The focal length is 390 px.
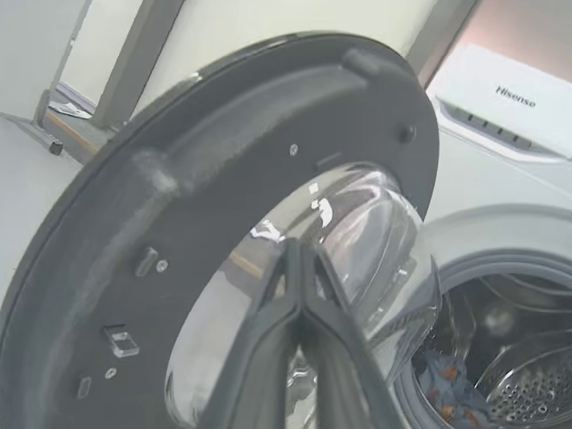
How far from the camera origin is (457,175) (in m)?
0.51

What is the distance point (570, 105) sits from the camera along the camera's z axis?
454 mm

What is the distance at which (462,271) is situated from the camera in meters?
0.54

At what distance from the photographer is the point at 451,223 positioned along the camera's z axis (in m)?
0.54

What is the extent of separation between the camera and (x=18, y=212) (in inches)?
44.51

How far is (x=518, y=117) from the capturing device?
0.48 m
